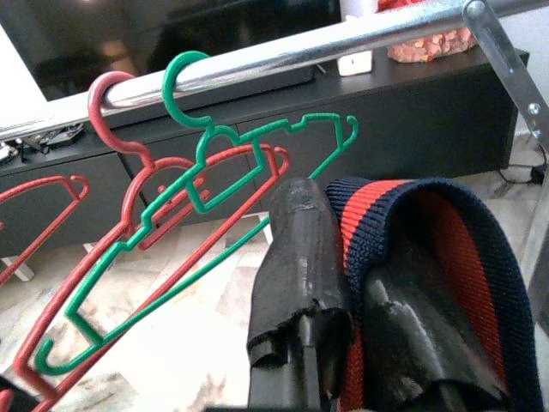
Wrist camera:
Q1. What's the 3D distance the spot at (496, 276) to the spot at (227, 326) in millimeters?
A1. 1067

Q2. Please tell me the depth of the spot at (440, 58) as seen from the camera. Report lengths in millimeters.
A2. 945

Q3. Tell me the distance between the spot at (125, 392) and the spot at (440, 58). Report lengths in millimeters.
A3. 1264

